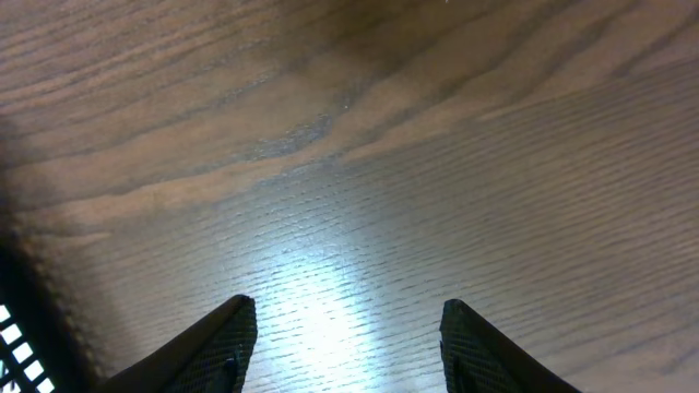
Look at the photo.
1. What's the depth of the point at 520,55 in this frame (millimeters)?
The depth is 173mm.
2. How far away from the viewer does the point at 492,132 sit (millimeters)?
182mm from the camera.
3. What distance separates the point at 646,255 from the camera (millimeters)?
194mm.
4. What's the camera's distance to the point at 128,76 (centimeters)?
Maybe 18.3cm.
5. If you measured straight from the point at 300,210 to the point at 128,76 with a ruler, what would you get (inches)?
Somewhere around 4.5in.
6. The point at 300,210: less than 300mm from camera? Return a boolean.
true
